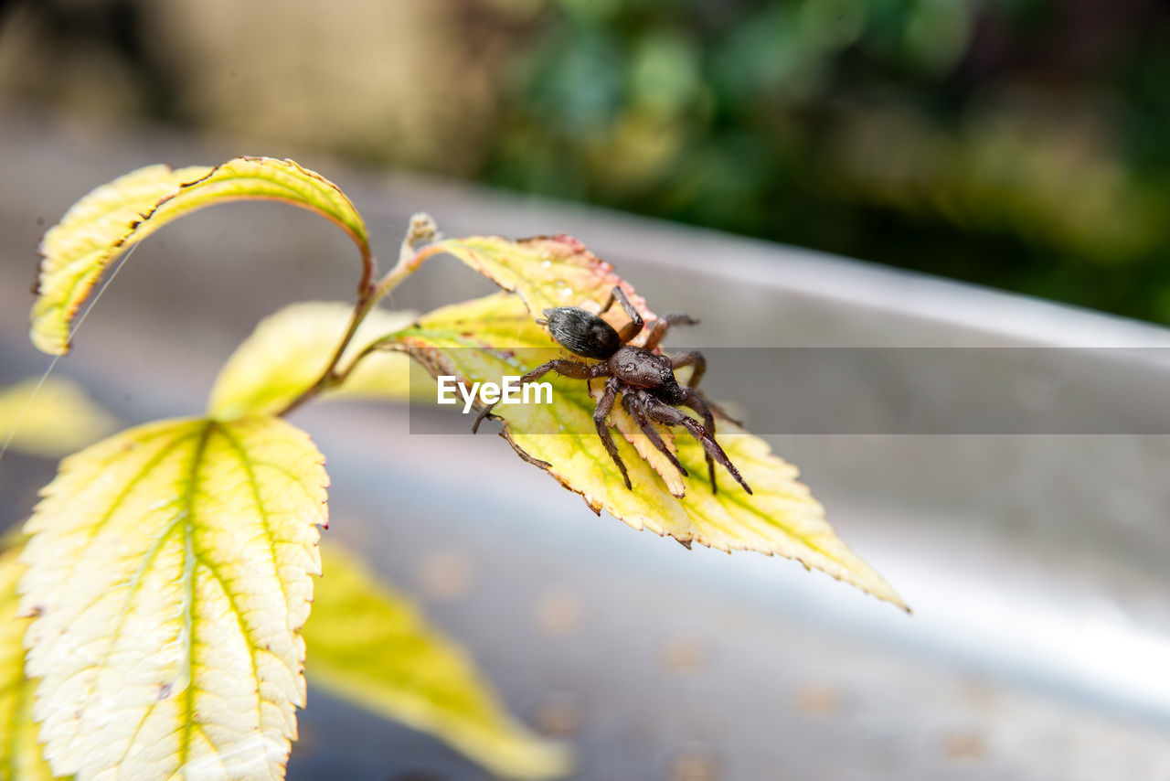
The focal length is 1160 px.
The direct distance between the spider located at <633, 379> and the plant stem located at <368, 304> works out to 0.8 inches.
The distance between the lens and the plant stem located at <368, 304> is 3.4 inches.
